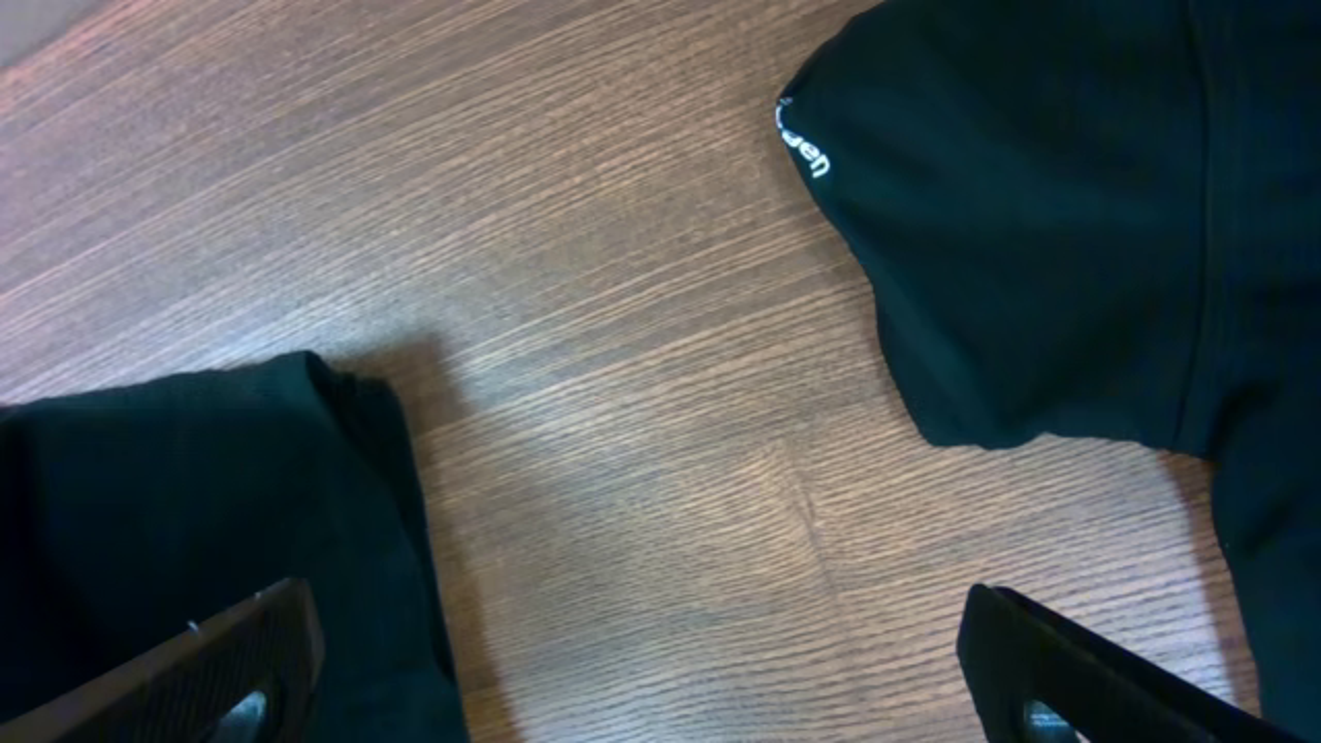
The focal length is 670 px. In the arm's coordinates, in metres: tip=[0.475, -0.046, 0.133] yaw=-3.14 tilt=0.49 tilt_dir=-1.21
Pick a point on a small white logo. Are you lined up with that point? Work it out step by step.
Small white logo: pixel (803, 145)
Spot straight below the gripper: (731, 481)
Offset right in the picture ≈ 0.024 m
Offset up in the picture ≈ 0.109 m
Picture right, in the arm's axes = (cos(yaw), sin(yaw)) = (cos(-3.14), sin(-3.14)) = (-1.000, -0.002)
Picture up, in the arm's axes = (-sin(yaw), cos(yaw)) = (0.002, -1.000)
Move = offset right × picture right + offset up × picture up = 0.024 × (-1.000, -0.002) + 0.109 × (0.002, -1.000) = (-0.024, -0.109) m
Target = tip + move = (0.475, -0.046) + (-0.024, -0.109) = (0.451, -0.155) m
Distance to move = √((-0.024)² + (-0.109)²) = 0.112 m
Lined up (within 0.02 m)? 0.112 ≥ 0.02, so no
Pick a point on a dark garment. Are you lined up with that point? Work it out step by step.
Dark garment: pixel (1053, 207)
Spot straight below the gripper: (731, 481)
Offset right in the picture ≈ 0.095 m
Offset up in the picture ≈ 0.086 m
Picture right, in the arm's axes = (cos(yaw), sin(yaw)) = (cos(-3.14), sin(-3.14)) = (-1.000, -0.002)
Picture up, in the arm's axes = (-sin(yaw), cos(yaw)) = (0.002, -1.000)
Move = offset right × picture right + offset up × picture up = 0.095 × (-1.000, -0.002) + 0.086 × (0.002, -1.000) = (-0.095, -0.086) m
Target = tip + move = (0.475, -0.046) + (-0.095, -0.086) = (0.380, -0.132) m
Distance to move = √((-0.095)² + (-0.086)²) = 0.128 m
Lined up (within 0.02 m)? 0.128 ≥ 0.02, so no
